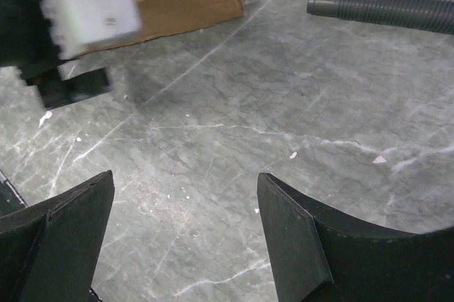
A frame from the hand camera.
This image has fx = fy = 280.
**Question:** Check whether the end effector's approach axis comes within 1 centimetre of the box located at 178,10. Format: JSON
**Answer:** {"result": false}

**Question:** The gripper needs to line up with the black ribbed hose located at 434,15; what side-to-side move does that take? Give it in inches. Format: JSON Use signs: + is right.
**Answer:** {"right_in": 8.2}

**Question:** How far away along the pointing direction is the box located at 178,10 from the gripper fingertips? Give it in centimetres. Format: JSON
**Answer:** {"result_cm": 24.3}

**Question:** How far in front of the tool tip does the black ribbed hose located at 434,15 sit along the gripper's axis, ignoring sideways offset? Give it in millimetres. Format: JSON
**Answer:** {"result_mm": 157}

